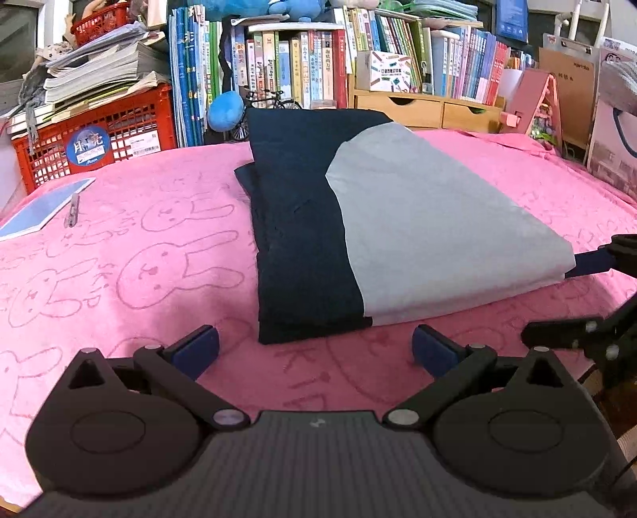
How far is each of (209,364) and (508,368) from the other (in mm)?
123

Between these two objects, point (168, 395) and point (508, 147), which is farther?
point (508, 147)

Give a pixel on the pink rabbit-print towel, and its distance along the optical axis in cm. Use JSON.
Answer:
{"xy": [139, 259], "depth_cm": 20.9}

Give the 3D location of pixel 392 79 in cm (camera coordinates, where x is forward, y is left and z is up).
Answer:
(55.8, -16.5, 39.5)

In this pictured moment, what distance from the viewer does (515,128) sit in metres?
0.592

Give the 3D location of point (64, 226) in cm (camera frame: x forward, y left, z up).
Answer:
(26.5, 31.2, 3.9)

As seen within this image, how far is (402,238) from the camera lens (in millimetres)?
170

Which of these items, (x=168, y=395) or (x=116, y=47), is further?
(x=116, y=47)

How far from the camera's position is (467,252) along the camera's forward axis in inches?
6.57

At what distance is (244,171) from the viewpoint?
0.332 meters

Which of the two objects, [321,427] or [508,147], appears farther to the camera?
[508,147]

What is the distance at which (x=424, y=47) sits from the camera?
22.58 inches

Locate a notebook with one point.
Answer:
[44,209]

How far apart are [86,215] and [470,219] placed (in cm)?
40.7

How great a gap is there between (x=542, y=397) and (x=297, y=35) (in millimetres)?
670

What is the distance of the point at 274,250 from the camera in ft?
0.470

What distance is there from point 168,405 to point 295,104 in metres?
0.620

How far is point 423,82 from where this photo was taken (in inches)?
24.79

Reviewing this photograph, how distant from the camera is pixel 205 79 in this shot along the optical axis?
1.495 feet
